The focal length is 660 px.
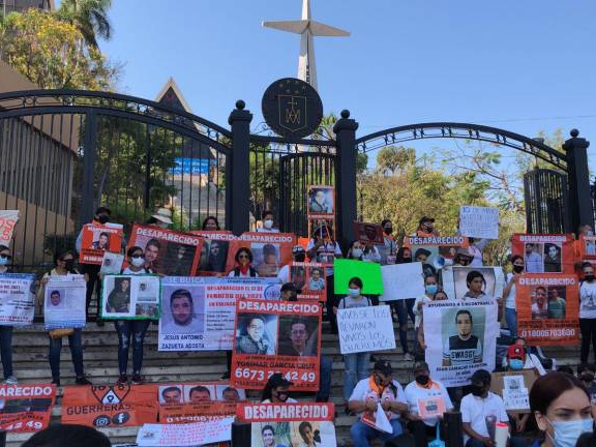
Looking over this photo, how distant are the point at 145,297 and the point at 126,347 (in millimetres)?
678

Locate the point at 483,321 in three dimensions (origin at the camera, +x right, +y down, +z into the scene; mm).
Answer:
(2565, 1351, 9032)

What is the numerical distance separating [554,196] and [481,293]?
509cm

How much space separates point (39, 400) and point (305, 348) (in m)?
3.17

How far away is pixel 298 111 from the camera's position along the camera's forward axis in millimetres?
12486

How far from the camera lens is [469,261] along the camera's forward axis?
10.8 meters

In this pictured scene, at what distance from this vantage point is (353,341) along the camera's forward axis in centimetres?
862

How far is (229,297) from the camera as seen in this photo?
30.5 feet

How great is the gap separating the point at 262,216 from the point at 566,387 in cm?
922

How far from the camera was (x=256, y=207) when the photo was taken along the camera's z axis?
11.9 meters

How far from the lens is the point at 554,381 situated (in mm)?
2812

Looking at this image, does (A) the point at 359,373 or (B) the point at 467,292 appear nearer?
(A) the point at 359,373

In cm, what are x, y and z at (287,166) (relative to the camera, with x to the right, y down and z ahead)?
(-20, -106, 1229)

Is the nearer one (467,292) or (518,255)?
(467,292)

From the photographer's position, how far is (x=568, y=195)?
1383cm

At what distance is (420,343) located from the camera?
30.2 ft

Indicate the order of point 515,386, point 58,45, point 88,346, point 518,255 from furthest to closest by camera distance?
point 58,45
point 518,255
point 88,346
point 515,386

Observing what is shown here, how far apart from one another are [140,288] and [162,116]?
12.9ft

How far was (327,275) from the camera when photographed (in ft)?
35.4

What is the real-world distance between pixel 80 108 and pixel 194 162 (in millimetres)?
2563

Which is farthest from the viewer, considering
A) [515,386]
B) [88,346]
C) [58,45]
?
[58,45]

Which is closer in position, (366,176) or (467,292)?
(467,292)

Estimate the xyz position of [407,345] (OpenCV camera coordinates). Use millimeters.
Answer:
(1690, 1882, 10182)
